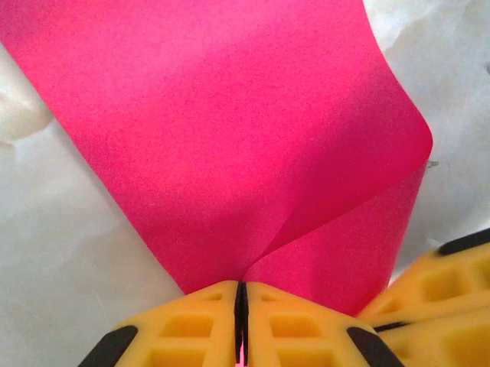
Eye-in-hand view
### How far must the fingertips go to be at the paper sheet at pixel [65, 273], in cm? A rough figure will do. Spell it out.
five centimetres

